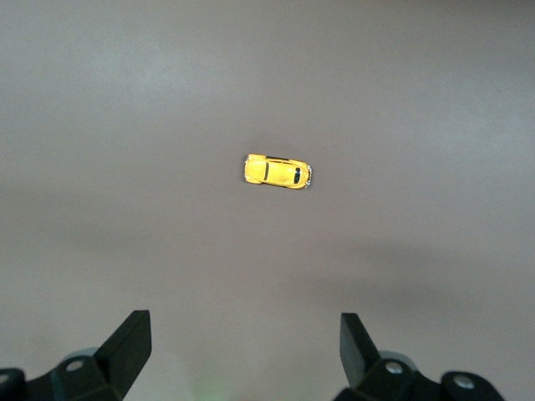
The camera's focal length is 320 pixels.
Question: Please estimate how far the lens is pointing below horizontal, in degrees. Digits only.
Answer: 80

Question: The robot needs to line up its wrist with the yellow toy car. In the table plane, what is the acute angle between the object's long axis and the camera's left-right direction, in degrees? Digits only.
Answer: 7

